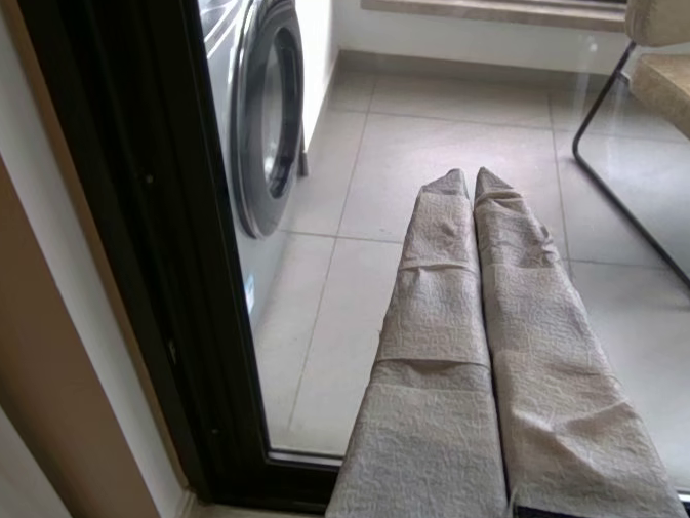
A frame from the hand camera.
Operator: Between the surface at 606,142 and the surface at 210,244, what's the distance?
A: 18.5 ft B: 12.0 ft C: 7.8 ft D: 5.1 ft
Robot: D
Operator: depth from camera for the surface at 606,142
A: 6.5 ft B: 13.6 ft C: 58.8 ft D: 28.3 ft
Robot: A
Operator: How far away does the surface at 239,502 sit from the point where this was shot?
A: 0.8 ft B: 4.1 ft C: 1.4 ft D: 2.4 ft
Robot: B
